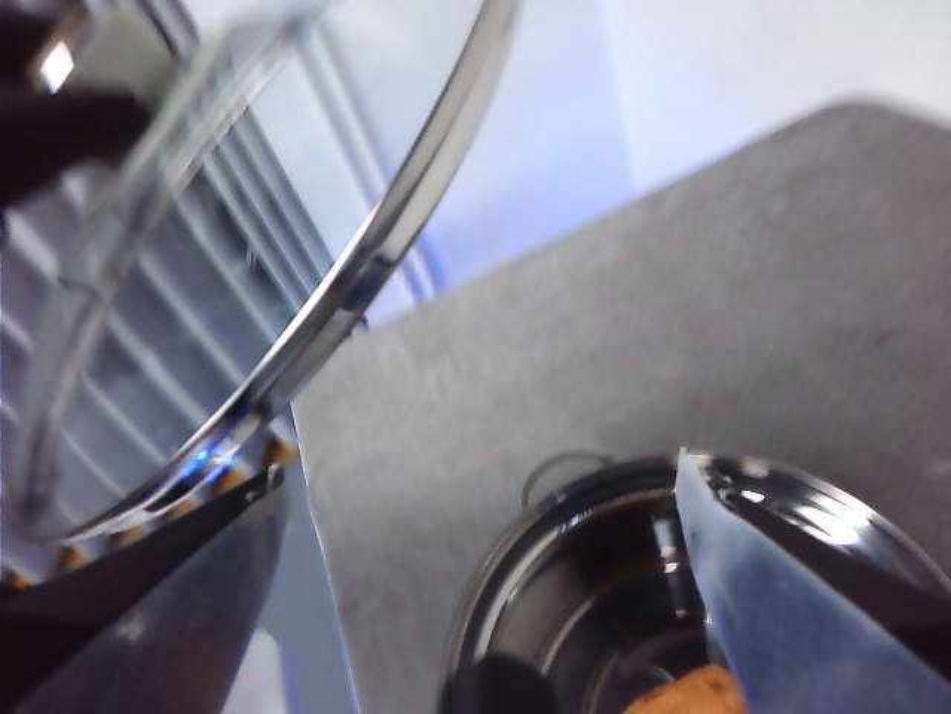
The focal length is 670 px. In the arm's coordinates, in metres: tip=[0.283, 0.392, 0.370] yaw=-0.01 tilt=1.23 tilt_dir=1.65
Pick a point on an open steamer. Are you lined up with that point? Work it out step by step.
Open steamer: pixel (624, 597)
Where the gripper would land if lowered vertically: below the image
Offset right in the image: about 0.021 m
Offset up in the image: about 0.131 m
Image right, in the arm's axes = (cos(yaw), sin(yaw)) = (cos(-0.01), sin(-0.01)) = (1.000, -0.010)
Image up, in the arm's axes = (-sin(yaw), cos(yaw)) = (0.010, 1.000)
Move = offset right * image right + offset up * image up = 0.021 * (1.000, -0.010) + 0.131 * (0.010, 1.000) = (0.022, 0.131) m
New position = tip + move = (0.283, 0.392) + (0.022, 0.131) = (0.305, 0.523) m
Length of the move = sqrt(0.022^2 + 0.131^2) = 0.133 m
Lined up (within 0.02 m)? 0.133 >= 0.02, so no
